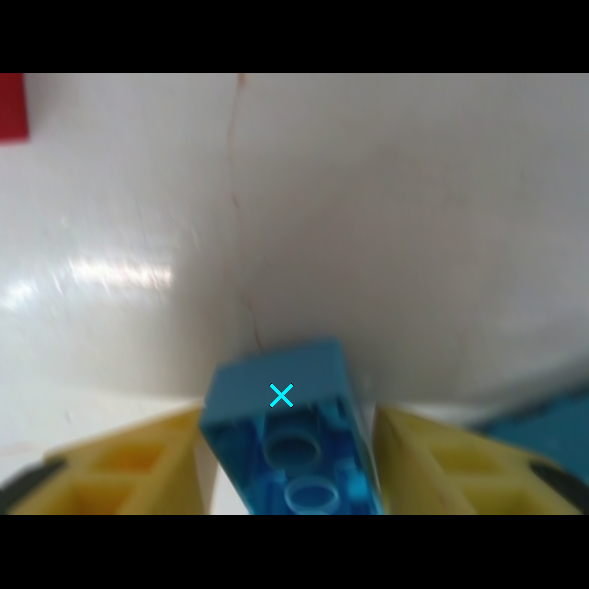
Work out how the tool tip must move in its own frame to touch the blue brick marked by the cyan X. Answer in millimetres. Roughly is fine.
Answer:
4 mm to the left, 21 mm up, 13 mm back
